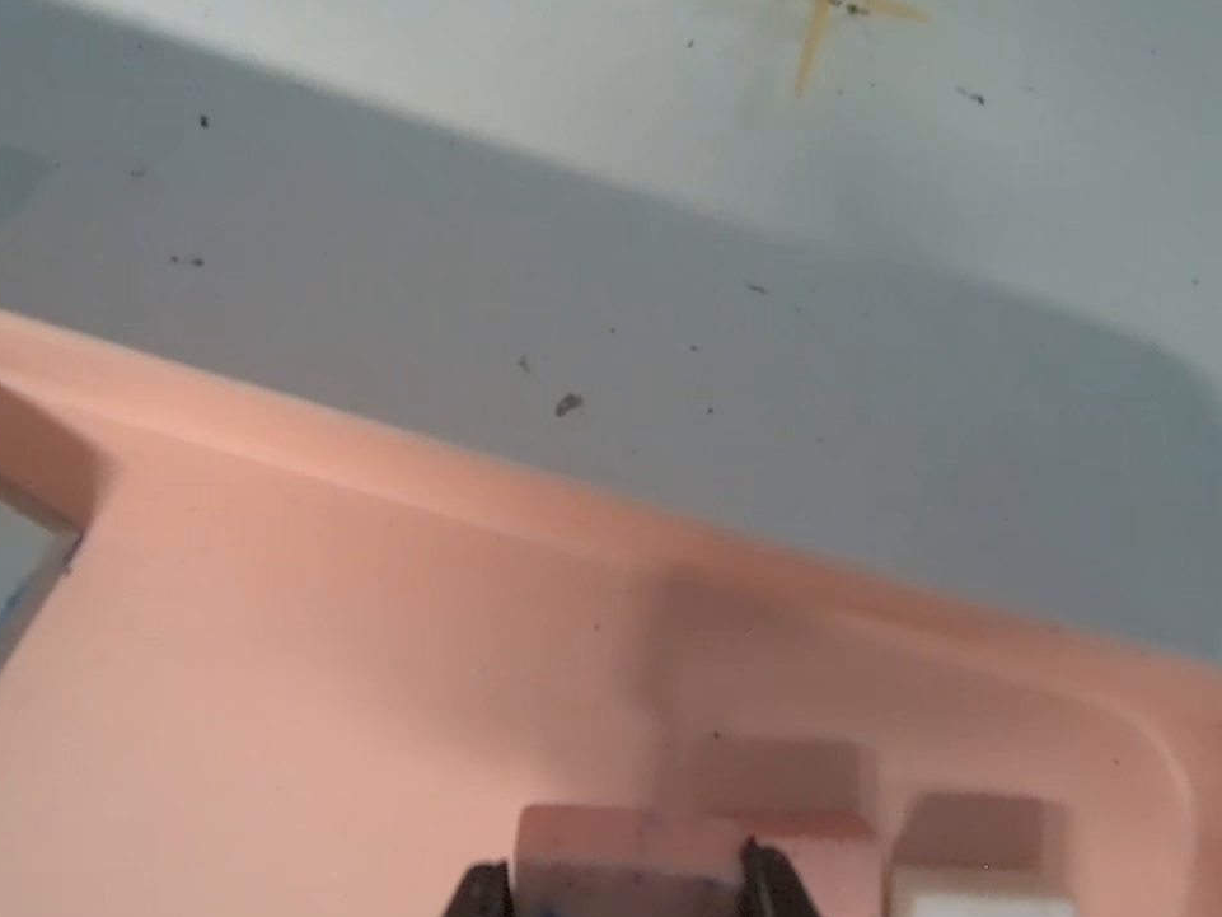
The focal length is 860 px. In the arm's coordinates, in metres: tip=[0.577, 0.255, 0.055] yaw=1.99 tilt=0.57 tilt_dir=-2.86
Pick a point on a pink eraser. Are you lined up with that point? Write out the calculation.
Pink eraser: pixel (630, 885)
Where the gripper would land: (604, 887)
Error right in the picture ≈ 0.001 m
Error up in the picture ≈ 0.005 m
Picture right, in the arm's axes = (cos(yaw), sin(yaw)) = (cos(1.99), sin(1.99)) = (-0.407, 0.913)
Picture up, in the arm's axes = (-sin(yaw), cos(yaw)) = (-0.913, -0.407)
Move = error right · picture right + error up · picture up = 0.001 · (-0.407, 0.913) + 0.005 · (-0.913, -0.407) = (-0.005, -0.001) m
Goal = tip + move = (0.577, 0.255) + (-0.005, -0.001) = (0.572, 0.254) m
Distance to move = √((-0.005)² + (-0.001)²) = 0.005 m
Lined up (within 0.02 m)? 0.005 < 0.02, so yes
